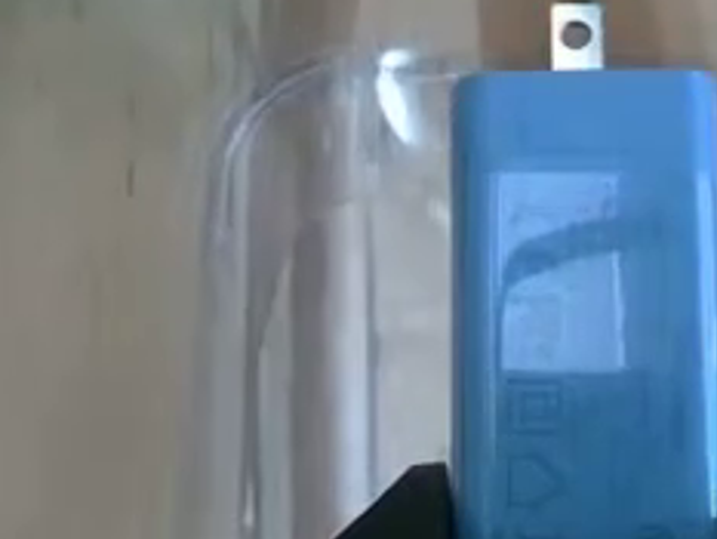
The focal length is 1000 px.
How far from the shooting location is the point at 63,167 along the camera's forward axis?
20.0 cm

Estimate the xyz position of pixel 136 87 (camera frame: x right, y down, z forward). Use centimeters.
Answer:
(-4.2, -3.5, 20.3)

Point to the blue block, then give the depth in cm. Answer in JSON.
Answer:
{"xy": [592, 346], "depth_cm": 9.1}

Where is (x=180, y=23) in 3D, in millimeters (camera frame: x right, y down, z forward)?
(-34, -48, 207)

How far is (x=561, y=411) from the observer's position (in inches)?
3.57

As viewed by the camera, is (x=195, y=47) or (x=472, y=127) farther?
(x=195, y=47)

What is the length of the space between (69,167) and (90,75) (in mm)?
19

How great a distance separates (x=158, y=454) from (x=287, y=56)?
8.0 cm

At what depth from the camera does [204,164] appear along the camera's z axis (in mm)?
197

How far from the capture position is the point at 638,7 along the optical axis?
19.8 cm

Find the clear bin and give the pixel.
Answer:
(303, 118)

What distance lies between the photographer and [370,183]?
193 millimetres

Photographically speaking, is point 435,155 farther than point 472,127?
Yes

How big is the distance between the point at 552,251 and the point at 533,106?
1.4 centimetres

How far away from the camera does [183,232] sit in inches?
7.61

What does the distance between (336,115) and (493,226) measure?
10.7cm

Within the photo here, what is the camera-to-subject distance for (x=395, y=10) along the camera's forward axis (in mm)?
203

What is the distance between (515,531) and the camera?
89mm
